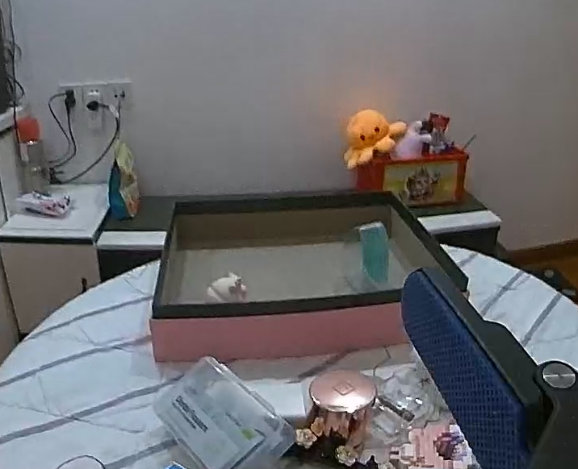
Guess how far the spot at pixel [449, 70] is from the lens.
a: 1.54 meters
b: 2.25 meters
c: 3.27 meters
d: 4.77 meters
a
Guess how far the spot at pixel [43, 374] is from the lens.
a: 0.17 meters
b: 0.78 meters
c: 0.37 meters
c
Guess how far the spot at pixel [133, 205] is from the lens.
a: 2.25 meters
b: 1.43 meters
c: 3.57 meters
b
